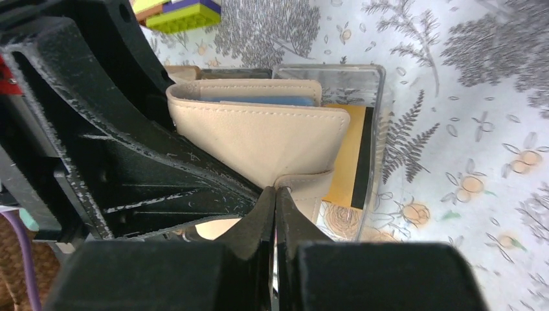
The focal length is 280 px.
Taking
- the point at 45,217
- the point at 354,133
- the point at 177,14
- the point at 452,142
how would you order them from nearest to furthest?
the point at 45,217 → the point at 452,142 → the point at 354,133 → the point at 177,14

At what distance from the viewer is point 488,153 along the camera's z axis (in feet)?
0.635

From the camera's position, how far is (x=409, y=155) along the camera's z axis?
8.69 inches

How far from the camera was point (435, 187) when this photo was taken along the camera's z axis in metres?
0.212

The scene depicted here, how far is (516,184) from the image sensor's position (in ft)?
0.610

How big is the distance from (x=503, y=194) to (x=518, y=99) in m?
0.064

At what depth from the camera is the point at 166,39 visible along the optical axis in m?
0.375

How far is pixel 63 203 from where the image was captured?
0.118m

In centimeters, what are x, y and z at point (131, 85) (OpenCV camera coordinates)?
(-6.5, -3.3, 12.4)

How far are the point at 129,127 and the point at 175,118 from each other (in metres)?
0.019

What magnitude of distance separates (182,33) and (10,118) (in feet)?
0.999

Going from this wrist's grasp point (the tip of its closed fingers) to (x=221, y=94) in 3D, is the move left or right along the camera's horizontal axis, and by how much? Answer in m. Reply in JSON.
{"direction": "left", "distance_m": 0.024}

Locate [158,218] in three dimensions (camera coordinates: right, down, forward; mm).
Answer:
(-60, 30, 141)

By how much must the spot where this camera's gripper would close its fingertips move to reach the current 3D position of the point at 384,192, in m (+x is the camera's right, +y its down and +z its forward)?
(0.089, 0.009, 0.082)

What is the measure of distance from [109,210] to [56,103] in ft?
0.172

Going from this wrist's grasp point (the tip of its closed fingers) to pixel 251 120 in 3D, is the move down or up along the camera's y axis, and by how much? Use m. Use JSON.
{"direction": "up", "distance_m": 0.034}

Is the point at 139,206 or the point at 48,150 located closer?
the point at 48,150

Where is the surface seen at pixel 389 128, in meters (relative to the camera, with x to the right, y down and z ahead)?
(0.091, -0.024, 0.228)

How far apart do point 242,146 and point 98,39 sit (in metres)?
0.073

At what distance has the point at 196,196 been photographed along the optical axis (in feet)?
0.450

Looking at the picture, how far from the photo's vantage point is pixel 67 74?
0.282 feet

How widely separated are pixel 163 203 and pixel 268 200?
56 mm

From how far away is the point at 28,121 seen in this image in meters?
0.093

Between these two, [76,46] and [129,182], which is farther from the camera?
[129,182]

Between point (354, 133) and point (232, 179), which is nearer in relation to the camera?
point (232, 179)

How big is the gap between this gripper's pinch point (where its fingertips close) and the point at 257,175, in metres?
0.019

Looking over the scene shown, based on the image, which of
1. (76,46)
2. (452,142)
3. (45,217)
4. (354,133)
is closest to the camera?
(76,46)
